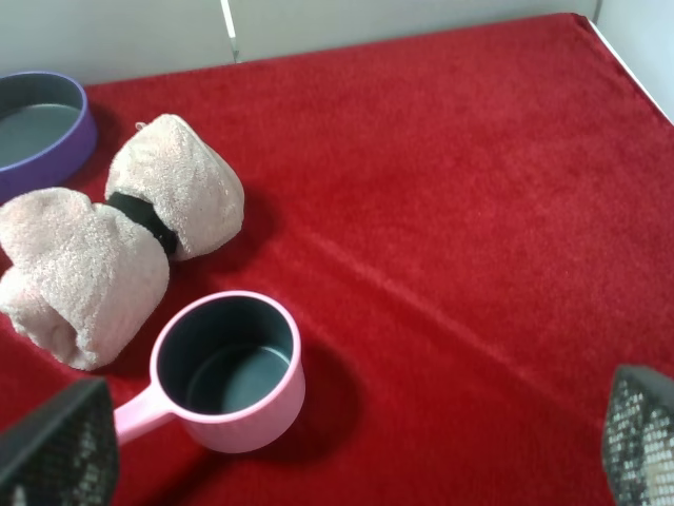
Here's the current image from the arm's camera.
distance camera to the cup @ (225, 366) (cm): 41.9
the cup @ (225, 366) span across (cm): 8.7
